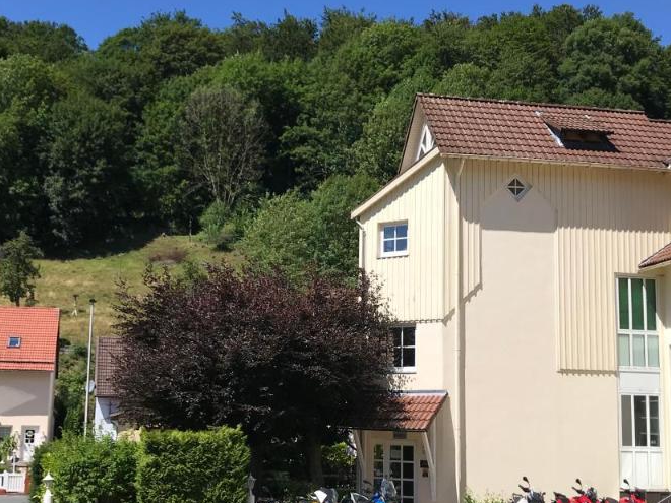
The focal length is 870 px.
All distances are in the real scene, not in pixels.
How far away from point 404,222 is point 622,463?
8.34m

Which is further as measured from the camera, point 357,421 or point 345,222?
point 345,222

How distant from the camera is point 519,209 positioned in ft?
72.9

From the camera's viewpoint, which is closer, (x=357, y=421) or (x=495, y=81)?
(x=357, y=421)

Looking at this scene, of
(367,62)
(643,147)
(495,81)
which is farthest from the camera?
(367,62)

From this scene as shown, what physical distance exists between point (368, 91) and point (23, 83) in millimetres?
31807

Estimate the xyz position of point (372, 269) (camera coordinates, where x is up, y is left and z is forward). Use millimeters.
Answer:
(-512, -1018, 23758)

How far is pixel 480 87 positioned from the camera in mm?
60956

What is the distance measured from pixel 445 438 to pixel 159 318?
304 inches

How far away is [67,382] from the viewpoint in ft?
160

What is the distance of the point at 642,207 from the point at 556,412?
19.2 feet

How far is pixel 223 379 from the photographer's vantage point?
19948mm

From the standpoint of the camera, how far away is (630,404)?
856 inches

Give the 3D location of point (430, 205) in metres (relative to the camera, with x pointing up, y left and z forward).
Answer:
(1.17, -2.46, 22.50)

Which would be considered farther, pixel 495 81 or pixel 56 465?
pixel 495 81

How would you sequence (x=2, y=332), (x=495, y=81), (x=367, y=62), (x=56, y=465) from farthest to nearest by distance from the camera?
1. (x=367, y=62)
2. (x=495, y=81)
3. (x=2, y=332)
4. (x=56, y=465)

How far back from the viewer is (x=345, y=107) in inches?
2969

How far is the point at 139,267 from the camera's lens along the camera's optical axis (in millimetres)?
68109

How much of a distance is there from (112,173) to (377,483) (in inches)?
2388

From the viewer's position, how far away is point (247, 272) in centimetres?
2465

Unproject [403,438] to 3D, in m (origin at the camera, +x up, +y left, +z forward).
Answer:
(-4.77, -1.72, 21.86)

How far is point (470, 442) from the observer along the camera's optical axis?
21015 millimetres

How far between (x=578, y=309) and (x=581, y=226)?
7.08 ft
